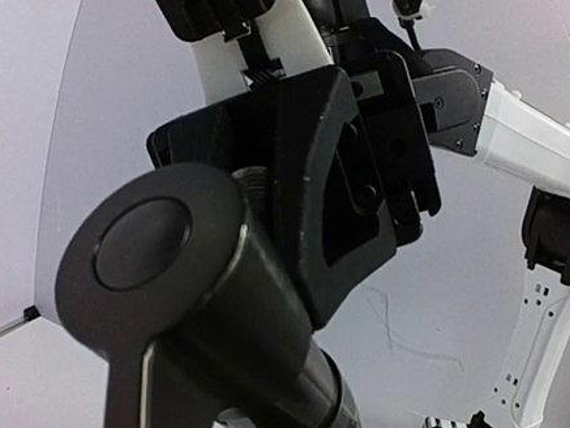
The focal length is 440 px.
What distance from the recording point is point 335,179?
133mm

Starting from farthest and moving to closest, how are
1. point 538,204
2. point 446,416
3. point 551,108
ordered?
point 446,416 → point 551,108 → point 538,204

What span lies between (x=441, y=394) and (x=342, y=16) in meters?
0.62

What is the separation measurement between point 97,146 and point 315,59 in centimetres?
65.4

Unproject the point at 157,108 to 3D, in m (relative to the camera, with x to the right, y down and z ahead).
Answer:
(-0.207, -0.168, 0.685)

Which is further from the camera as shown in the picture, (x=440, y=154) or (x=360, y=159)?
(x=440, y=154)

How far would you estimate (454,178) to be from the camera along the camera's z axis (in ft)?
1.97

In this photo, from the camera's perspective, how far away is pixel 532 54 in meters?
0.54

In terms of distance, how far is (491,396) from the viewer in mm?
436

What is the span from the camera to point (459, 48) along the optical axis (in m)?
0.56

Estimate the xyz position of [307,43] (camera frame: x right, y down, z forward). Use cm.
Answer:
(0.7, -6.1, 15.2)

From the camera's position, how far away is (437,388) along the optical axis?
64.0cm

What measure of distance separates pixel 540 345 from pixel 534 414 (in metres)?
0.09

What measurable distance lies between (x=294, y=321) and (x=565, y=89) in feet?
2.14

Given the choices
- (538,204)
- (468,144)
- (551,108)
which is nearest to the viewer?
(468,144)

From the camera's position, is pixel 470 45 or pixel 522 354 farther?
pixel 470 45

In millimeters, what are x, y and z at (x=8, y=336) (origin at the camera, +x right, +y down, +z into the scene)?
(-467, 200, 630)

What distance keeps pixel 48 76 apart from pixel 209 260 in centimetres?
79.1

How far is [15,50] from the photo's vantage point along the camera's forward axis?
0.58m

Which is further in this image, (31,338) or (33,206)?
(33,206)

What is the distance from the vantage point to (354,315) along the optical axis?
65.3 centimetres

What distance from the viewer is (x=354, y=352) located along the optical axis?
0.66 meters

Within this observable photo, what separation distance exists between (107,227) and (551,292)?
44.1 cm
